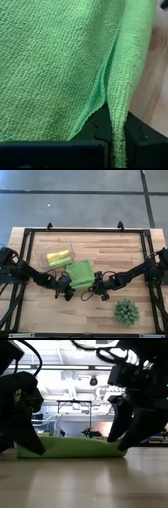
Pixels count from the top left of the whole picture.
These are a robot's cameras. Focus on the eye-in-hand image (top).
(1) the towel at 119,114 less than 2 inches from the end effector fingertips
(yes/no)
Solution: Yes.
